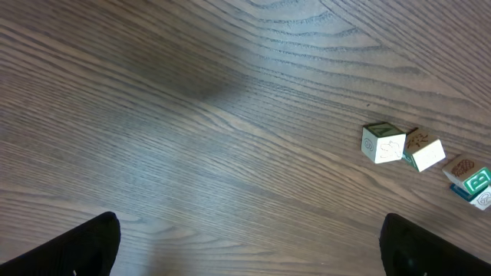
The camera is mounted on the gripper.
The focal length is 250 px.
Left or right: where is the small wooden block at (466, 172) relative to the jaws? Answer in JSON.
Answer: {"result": "right"}
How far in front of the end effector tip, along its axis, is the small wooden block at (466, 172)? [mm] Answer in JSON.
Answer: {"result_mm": 172}
